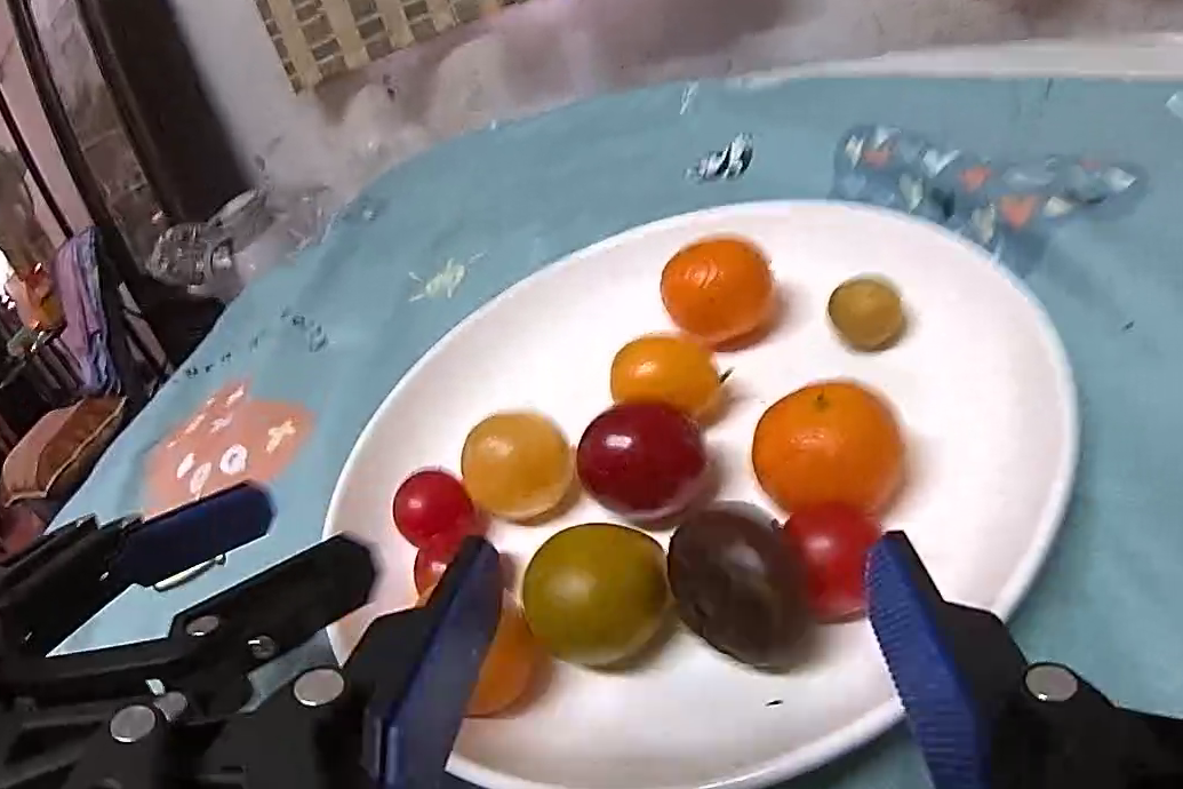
With focus locked on the yellow-orange tomato @ [720, 284], does the red tomato @ [834, 536] sit in front of the focus or behind the focus? Format: JSON Answer: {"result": "in front of the focus"}
Scanning this photo from bottom to top, which of the yellow-orange tomato @ [720, 284] or the red tomato @ [834, 536] do you reach last? Format: JSON Answer: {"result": "the yellow-orange tomato"}
